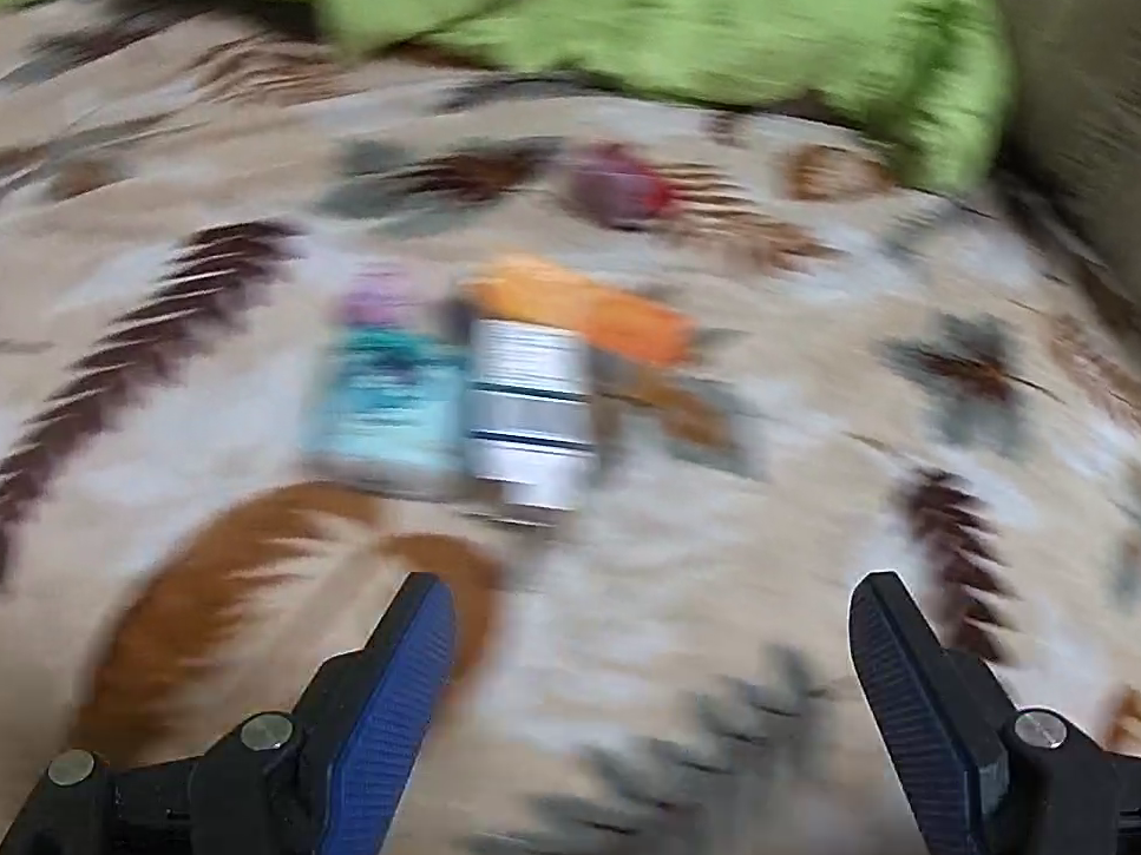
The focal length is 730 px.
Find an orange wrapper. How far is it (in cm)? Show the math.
Location: (582, 307)
Endpoints: (478, 275), (693, 345)
Span in the image = √((693 - 478)² + (345 - 275)²) = 226 px
True span ≈ 10.7 cm
Depth = focal length × true span / span in the image = 730 × 10.7 / 226 = 34.6 cm
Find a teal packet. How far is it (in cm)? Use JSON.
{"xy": [388, 396], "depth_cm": 26.8}
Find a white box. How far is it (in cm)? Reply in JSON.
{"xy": [528, 409], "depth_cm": 27.0}
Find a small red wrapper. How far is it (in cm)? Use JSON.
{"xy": [618, 184], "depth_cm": 41.9}
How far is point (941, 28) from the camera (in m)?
0.684
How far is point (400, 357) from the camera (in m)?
0.286
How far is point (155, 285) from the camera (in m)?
0.281
